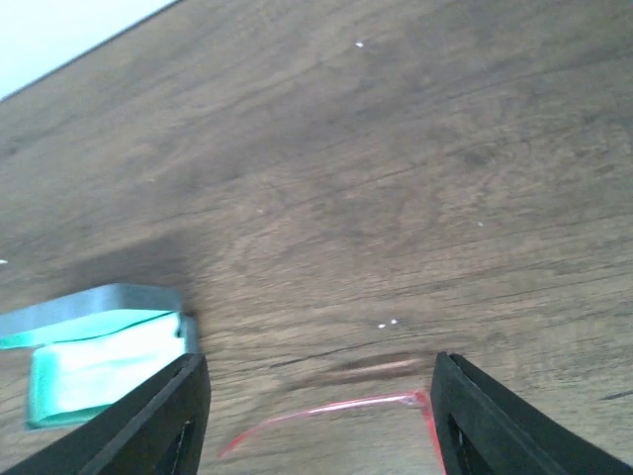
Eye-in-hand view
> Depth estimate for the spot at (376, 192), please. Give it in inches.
The depth is 10.8 in.
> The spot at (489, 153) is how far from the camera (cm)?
25.2 cm from the camera.
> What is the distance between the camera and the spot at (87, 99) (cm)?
Somewhere near 43.8 cm.
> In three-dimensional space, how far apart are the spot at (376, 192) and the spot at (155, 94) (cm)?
26.7 cm
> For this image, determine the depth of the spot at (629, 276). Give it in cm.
About 20.5 cm from the camera.
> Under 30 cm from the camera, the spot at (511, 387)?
Yes
